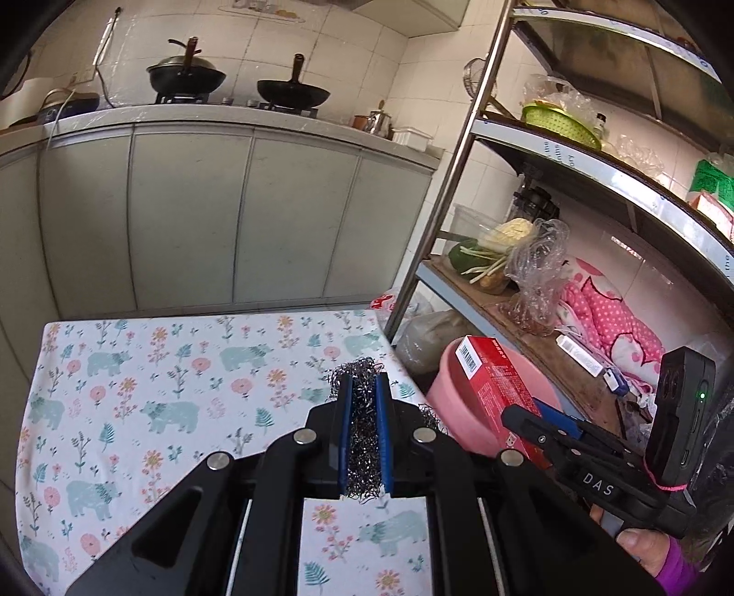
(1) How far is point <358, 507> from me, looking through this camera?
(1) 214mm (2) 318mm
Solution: (1) 214mm
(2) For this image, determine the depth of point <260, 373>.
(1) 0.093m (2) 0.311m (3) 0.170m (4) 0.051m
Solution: (2) 0.311m
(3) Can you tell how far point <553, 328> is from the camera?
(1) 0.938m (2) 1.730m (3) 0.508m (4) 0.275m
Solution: (3) 0.508m
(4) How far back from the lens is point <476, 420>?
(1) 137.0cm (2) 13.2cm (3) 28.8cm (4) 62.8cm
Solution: (3) 28.8cm
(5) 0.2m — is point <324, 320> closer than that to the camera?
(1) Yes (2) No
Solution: (2) No
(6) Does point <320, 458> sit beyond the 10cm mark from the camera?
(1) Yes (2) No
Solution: (2) No
